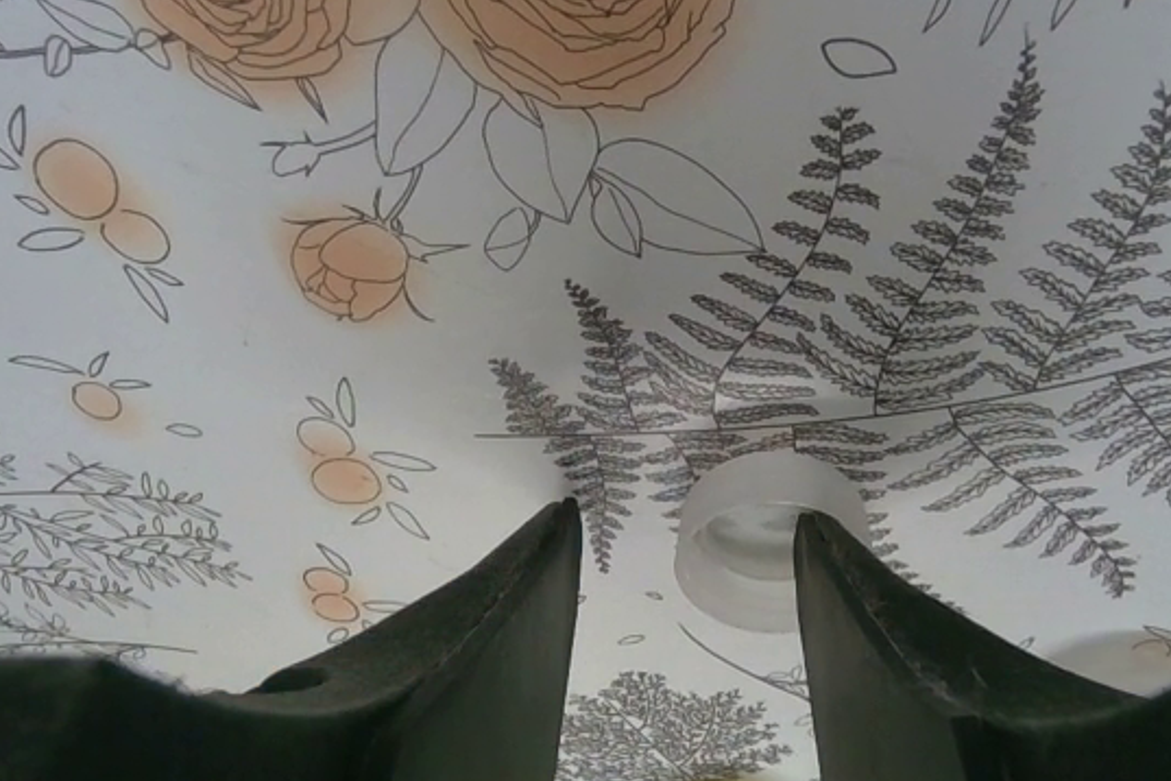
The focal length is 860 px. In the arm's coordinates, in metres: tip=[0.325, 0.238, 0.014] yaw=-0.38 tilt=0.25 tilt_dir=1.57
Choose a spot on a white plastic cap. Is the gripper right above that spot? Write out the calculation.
White plastic cap: pixel (746, 502)
Where the gripper would land: (685, 523)
Gap right in the picture ≈ 0.011 m
Gap up in the picture ≈ 0.009 m
Picture right, in the arm's axes = (cos(yaw), sin(yaw)) = (cos(-0.38), sin(-0.38)) = (0.929, -0.371)
Picture up, in the arm's axes = (-sin(yaw), cos(yaw)) = (0.371, 0.929)
Move = gap right × picture right + gap up × picture up = 0.011 × (0.929, -0.371) + 0.009 × (0.371, 0.929) = (0.014, 0.004) m
Target = tip + move = (0.325, 0.238) + (0.014, 0.004) = (0.339, 0.242) m
Distance to move = √(0.014² + 0.004²) = 0.015 m
Lined up (within 0.02 m)? 0.015 < 0.02, so yes
